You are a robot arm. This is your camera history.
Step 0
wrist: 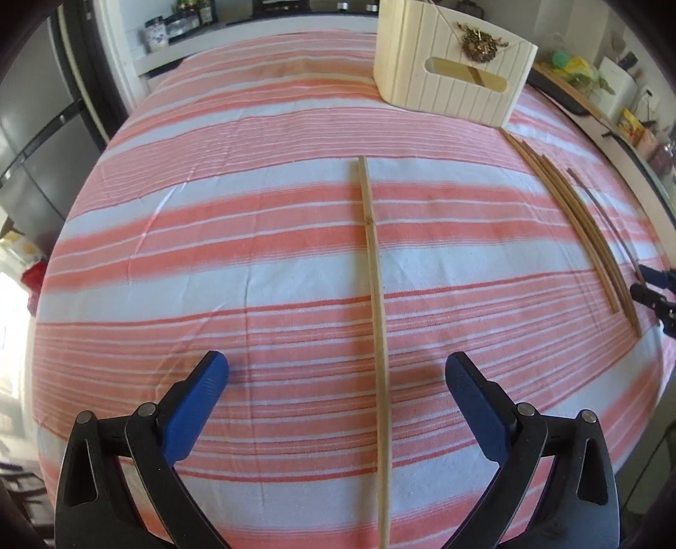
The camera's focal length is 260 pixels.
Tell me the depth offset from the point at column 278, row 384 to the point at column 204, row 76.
17.3 cm
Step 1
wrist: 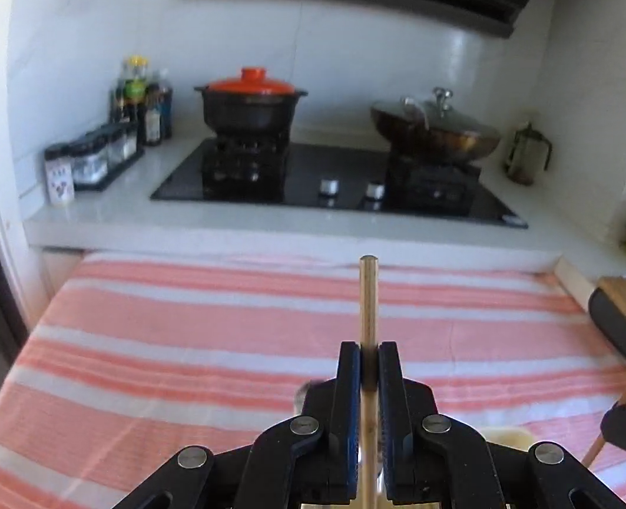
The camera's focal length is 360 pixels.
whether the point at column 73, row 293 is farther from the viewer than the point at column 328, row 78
no
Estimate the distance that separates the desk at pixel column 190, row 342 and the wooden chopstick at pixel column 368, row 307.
34.0 cm
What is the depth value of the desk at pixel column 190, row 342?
41.4 cm
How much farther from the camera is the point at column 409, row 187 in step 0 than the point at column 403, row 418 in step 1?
9.1 cm
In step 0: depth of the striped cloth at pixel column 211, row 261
13.4 cm
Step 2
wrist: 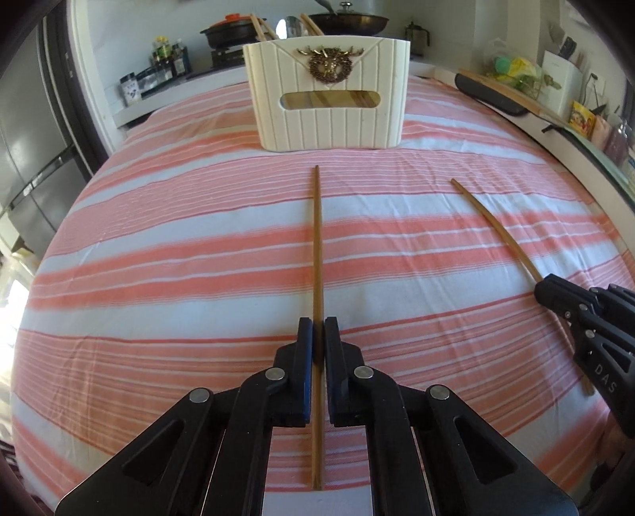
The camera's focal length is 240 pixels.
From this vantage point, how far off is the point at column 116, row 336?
12.3 cm
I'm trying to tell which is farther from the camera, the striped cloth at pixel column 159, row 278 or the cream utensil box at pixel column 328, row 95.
the cream utensil box
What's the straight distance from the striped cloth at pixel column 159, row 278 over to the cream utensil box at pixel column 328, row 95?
21.6 cm
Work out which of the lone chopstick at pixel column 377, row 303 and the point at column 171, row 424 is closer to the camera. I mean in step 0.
the point at column 171, row 424
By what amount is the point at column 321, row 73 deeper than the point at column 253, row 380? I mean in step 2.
10.1 cm
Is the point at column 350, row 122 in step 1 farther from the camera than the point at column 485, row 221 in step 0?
yes
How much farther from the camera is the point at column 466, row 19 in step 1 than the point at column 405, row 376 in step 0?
67.6 cm
